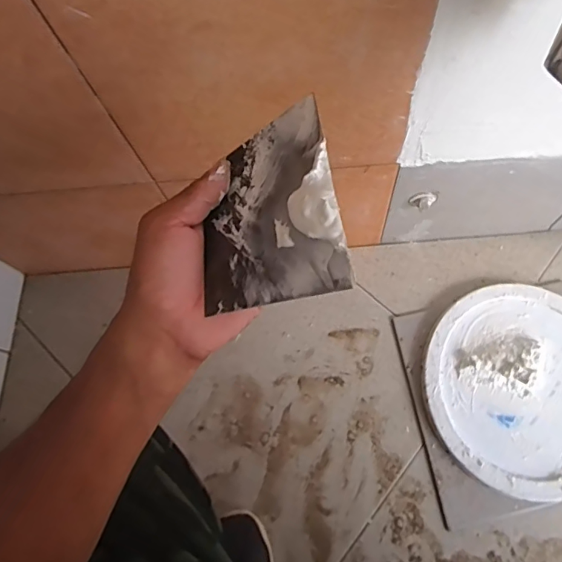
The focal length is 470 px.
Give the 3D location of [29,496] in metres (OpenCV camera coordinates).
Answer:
(-0.142, 0.121, 0.316)

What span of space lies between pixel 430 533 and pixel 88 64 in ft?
2.320

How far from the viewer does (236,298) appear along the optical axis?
280 mm

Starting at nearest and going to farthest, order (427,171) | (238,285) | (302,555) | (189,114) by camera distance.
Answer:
(238,285) < (189,114) < (427,171) < (302,555)

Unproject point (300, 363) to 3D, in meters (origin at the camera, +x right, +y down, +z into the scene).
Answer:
(0.038, 0.123, 0.776)

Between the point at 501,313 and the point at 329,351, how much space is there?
0.283 meters

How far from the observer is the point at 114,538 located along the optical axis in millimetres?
388

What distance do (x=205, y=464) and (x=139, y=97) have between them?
20.77 inches

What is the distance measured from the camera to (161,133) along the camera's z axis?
0.480m

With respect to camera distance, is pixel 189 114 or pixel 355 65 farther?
pixel 189 114

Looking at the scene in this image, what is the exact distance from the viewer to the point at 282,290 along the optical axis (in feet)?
0.861

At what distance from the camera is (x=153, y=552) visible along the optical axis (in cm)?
40.0

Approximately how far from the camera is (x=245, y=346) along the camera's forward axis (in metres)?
0.788

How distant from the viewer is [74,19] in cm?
33.5

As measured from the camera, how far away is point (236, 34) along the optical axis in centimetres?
35.0

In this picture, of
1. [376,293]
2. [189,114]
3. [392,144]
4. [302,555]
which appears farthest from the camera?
[376,293]

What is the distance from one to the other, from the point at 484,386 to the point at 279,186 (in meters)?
0.565

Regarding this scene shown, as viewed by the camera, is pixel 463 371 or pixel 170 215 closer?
pixel 170 215

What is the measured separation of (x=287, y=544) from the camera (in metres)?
0.709

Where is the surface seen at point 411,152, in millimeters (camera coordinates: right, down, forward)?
(156, -155, 528)

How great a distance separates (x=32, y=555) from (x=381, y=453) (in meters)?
0.504

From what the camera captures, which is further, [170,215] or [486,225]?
[486,225]

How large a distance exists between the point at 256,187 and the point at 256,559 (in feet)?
1.803
